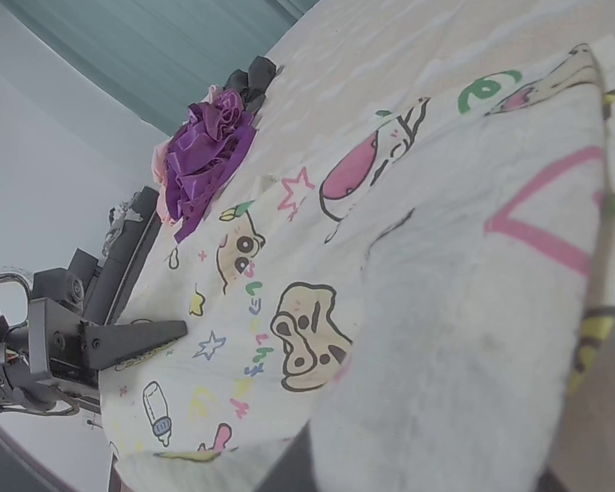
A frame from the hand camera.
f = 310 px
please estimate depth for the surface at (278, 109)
44cm
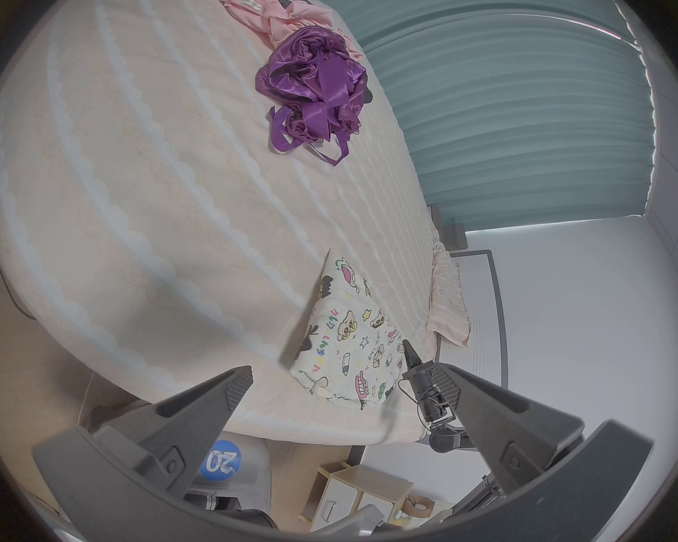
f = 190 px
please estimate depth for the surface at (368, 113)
56cm
